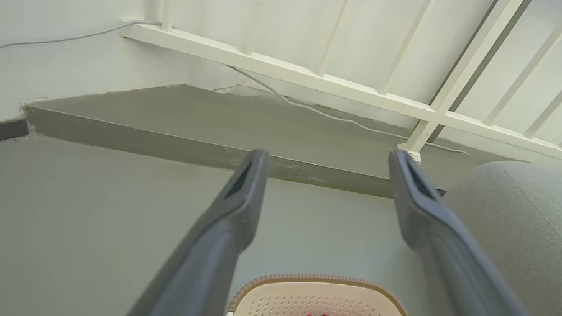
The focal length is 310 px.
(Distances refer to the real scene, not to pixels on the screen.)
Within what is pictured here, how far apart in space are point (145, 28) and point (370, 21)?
62.8cm

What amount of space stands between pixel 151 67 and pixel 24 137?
1.046 ft

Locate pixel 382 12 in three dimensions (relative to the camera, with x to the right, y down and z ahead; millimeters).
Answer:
(308, -448, 878)

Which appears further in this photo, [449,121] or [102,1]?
[449,121]

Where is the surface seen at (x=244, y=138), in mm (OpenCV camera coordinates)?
(-94, -52, 816)

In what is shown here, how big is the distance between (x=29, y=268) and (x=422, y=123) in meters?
0.99

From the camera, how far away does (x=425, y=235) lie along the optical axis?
2.89 inches

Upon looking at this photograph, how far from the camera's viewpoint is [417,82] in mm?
1049

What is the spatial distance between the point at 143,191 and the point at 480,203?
2.351ft

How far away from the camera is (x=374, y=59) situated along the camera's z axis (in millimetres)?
974

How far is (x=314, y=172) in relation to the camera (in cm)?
83.1

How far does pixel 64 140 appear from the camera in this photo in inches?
29.16

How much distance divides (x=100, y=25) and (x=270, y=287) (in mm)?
640

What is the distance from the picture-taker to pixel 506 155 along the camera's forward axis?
1.20 m

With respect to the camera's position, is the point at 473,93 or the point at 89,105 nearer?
the point at 89,105

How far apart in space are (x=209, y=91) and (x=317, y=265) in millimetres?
599

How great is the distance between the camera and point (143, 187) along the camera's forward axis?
704mm

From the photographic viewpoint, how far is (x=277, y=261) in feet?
2.14

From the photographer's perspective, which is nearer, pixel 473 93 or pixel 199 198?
pixel 199 198

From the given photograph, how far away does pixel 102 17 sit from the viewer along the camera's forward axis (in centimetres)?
66.3

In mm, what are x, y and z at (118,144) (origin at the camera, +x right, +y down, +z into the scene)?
(-380, -34, 754)
